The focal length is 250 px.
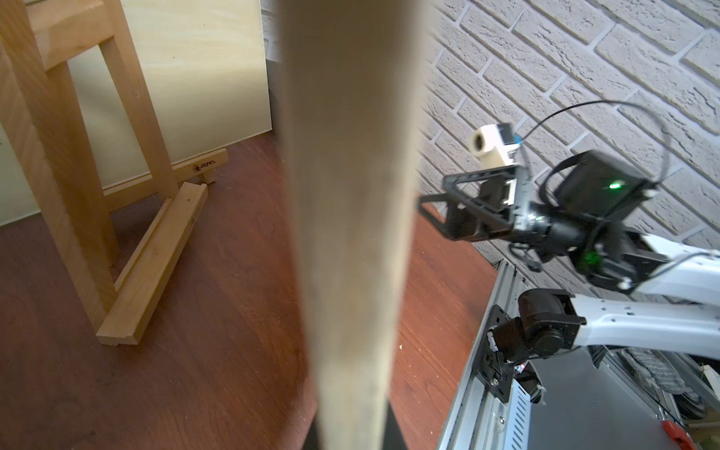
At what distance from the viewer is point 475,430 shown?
0.362 metres

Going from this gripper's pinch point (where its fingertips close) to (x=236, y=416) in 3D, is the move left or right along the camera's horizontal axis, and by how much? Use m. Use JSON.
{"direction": "left", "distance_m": 0.117}

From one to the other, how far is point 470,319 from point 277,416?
38.1cm

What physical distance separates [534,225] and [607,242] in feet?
0.265

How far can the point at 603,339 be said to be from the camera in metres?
0.366

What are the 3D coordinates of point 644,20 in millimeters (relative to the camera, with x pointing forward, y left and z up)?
(425, -489, 333)

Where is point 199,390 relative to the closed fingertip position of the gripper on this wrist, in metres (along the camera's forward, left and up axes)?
(0.152, 0.153, -0.097)

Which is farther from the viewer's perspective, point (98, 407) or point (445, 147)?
point (445, 147)

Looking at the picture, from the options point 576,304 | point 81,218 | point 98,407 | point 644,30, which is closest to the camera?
point 81,218

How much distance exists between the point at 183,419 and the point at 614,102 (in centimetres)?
81.9

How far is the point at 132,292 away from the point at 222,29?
1.058ft

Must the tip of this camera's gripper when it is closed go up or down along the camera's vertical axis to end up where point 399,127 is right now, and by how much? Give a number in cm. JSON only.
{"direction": "up", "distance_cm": 6.9}

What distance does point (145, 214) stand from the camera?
31.5cm

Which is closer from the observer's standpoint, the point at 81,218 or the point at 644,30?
the point at 81,218

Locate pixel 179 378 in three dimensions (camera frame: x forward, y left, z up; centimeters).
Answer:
(24.6, 17.1, -13.6)

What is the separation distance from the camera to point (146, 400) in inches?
8.92

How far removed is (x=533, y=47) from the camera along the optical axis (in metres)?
0.524

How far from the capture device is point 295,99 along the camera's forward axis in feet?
0.148

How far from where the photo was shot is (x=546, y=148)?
0.565 m

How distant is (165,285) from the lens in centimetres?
27.3

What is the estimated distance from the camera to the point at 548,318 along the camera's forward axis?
0.370 m

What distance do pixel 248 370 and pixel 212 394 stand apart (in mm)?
37

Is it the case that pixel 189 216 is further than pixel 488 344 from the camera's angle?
No

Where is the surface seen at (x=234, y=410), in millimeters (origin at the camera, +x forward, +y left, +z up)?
(251, 120, -168)

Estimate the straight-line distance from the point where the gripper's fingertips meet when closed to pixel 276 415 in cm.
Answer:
22.9

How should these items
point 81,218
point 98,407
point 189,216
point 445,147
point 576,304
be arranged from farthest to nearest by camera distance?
point 445,147, point 576,304, point 189,216, point 98,407, point 81,218

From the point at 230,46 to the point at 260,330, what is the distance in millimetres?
362
